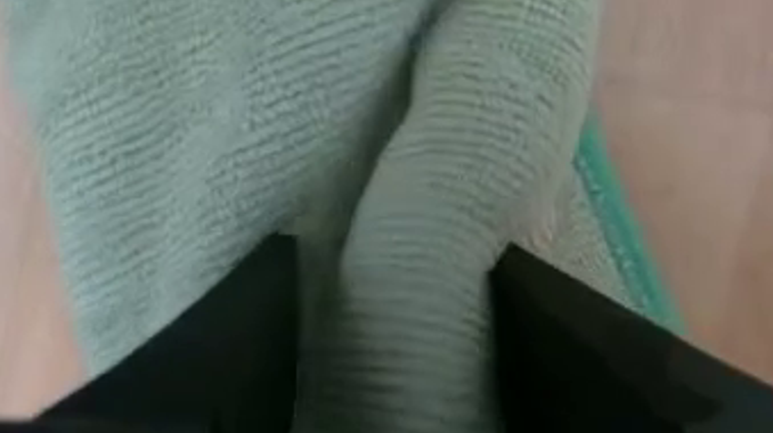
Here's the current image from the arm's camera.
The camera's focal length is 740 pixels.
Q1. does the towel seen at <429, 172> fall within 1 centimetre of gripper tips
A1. no

